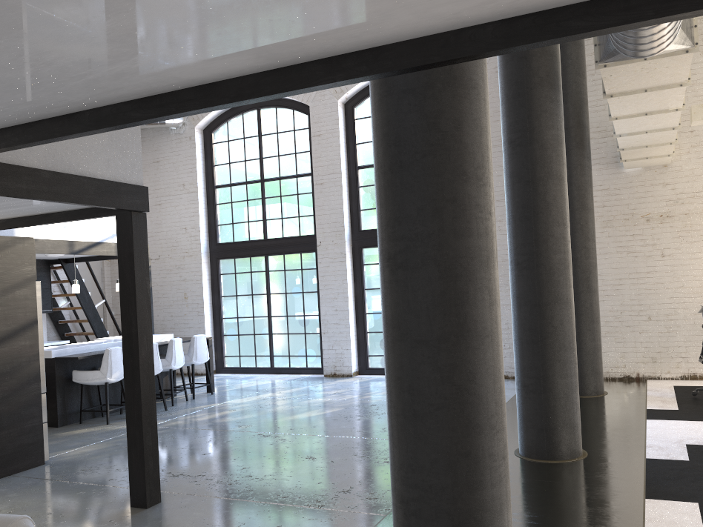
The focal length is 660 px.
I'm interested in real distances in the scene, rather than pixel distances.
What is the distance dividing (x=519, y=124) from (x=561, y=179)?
582 mm

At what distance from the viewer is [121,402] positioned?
343 inches

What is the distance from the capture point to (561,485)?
4830 mm

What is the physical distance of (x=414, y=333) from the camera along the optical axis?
2.75 metres

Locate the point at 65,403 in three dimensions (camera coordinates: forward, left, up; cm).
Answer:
(815, 358, -176)

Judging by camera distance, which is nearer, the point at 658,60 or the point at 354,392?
the point at 658,60

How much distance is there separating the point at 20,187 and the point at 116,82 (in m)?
2.13

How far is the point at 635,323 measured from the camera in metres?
9.38

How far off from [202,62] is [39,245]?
24.6 feet

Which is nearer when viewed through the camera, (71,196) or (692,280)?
(71,196)

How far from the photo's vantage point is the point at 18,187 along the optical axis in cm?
395

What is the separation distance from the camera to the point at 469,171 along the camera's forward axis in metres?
2.75

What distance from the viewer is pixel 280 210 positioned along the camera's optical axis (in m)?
12.1

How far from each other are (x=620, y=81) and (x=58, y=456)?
616 centimetres

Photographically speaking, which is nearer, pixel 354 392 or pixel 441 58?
pixel 441 58

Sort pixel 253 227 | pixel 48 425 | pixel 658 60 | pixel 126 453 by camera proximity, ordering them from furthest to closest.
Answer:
pixel 253 227
pixel 48 425
pixel 126 453
pixel 658 60

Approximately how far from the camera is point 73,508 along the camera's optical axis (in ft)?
15.9

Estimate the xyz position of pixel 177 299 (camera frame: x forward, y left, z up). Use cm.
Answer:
(1271, 338, -71)

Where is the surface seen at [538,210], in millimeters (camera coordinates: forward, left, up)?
(5556, -1566, 441)

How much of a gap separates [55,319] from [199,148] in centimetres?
415

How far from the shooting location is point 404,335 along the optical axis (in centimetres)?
278

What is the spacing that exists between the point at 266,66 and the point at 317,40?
0.27 m

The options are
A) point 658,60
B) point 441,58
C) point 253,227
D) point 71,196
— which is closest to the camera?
point 441,58
